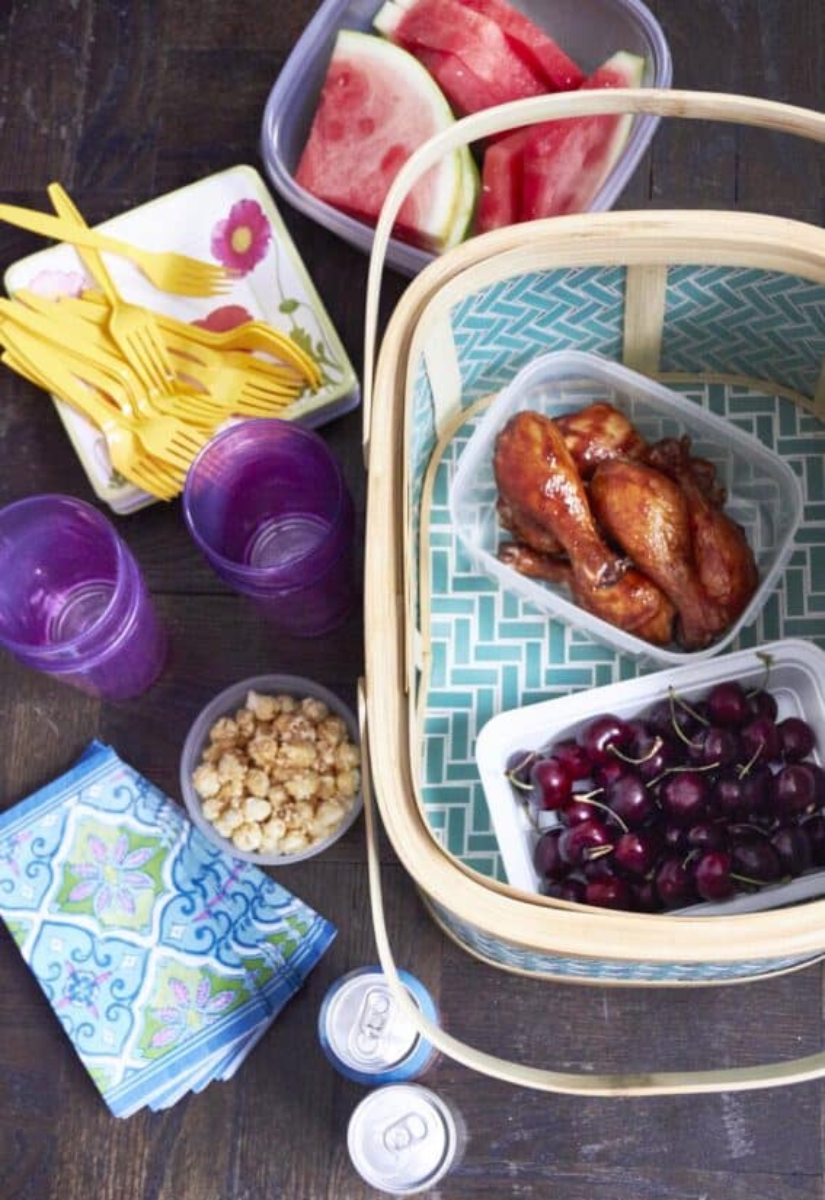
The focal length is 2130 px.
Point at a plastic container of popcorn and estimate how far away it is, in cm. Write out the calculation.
Position in the image: (229, 710)
Opposite edges: (252, 861), (266, 675)
Apparent size = √((266 − 252)² + (861 − 675)²) = 187 px
True size ≈ 10.8 cm
Distance = focal length × true size / apparent size = 2130 × 10.8 / 187 = 123.0 cm
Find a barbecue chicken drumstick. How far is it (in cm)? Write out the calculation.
Position in the image: (656, 540)
Opposite edges: (611, 461), (712, 637)
Apparent size = √((712 − 611)² + (637 − 461)²) = 203 px
True size ≈ 11.0 cm
Distance = focal length × true size / apparent size = 2130 × 11.0 / 203 = 115.4 cm
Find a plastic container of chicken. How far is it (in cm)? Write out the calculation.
Position in the image: (654, 421)
Opposite edges: (467, 444), (793, 531)
Apparent size = √((793 − 467)² + (531 − 444)²) = 337 px
True size ≈ 19.2 cm
Distance = focal length × true size / apparent size = 2130 × 19.2 / 337 = 121.4 cm
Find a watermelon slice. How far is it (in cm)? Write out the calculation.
Position in the image: (383, 140)
Opposite edges: (339, 32), (432, 248)
Apparent size = √((432 − 339)² + (248 − 32)²) = 235 px
True size ≈ 13.8 cm
Distance = focal length × true size / apparent size = 2130 × 13.8 / 235 = 125.1 cm
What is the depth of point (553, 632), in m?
1.217
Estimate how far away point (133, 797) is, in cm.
124.1
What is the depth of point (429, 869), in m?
1.034
